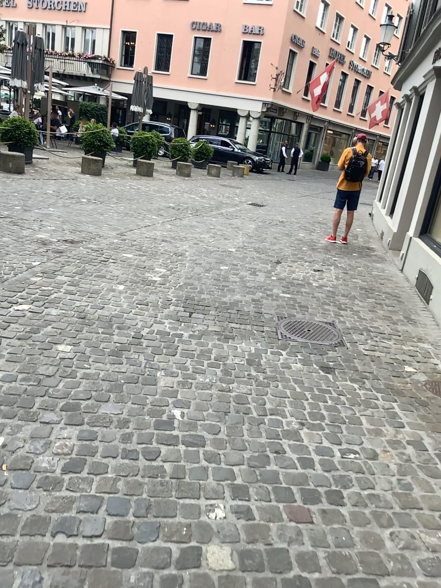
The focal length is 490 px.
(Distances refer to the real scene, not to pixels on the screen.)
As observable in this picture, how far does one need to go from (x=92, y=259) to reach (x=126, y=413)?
9.28ft

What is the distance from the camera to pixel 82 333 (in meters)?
3.24

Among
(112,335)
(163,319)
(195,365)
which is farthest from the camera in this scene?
(163,319)

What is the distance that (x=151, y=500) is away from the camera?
184 cm

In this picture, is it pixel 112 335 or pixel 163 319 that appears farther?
pixel 163 319

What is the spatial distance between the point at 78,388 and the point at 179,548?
116 cm

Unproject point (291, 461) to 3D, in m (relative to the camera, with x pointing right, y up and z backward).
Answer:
(0.32, -0.78, -2.19)

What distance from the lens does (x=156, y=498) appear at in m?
1.85

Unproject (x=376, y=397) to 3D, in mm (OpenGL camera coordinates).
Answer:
(932, -652, -2904)

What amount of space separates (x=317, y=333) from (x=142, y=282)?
1641 mm

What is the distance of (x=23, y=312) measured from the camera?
3438mm

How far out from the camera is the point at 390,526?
1868 mm

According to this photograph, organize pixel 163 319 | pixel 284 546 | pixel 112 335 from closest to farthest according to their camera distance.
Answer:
pixel 284 546, pixel 112 335, pixel 163 319

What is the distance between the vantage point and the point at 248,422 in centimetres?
245

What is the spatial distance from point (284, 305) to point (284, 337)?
0.76 meters

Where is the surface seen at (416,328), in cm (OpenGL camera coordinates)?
(171, -36, -427)

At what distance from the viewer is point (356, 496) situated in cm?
201

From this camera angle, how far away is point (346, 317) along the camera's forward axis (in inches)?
171

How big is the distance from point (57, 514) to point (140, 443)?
1.68 feet

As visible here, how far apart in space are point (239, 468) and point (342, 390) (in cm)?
108

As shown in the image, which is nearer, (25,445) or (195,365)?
(25,445)

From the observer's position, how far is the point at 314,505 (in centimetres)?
193

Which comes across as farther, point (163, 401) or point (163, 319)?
point (163, 319)
